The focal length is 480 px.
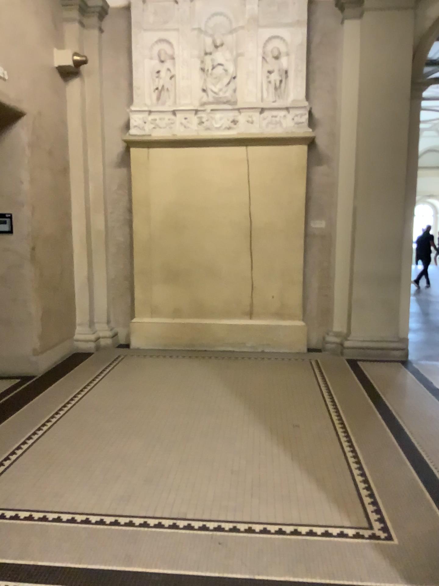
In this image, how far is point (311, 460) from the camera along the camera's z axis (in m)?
3.23

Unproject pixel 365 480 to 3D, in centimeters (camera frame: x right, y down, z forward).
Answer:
(91, 120, 296)

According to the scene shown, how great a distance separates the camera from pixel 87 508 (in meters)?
2.69

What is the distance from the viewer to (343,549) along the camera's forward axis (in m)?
2.36

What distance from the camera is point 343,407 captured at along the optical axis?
13.6ft

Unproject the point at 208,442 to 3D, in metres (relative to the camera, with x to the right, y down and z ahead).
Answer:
(-0.08, 1.14, 3.52)

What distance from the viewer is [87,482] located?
2949 mm

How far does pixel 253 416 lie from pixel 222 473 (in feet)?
3.13

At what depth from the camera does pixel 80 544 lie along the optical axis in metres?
2.39

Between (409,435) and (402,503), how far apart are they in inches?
38.4

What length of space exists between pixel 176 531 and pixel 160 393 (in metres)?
2.05

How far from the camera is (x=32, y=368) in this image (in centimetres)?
497

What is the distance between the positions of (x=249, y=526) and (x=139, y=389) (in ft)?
7.51

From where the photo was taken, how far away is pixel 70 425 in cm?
378

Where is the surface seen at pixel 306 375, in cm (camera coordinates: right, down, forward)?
(91, 92, 500)

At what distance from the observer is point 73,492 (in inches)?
112
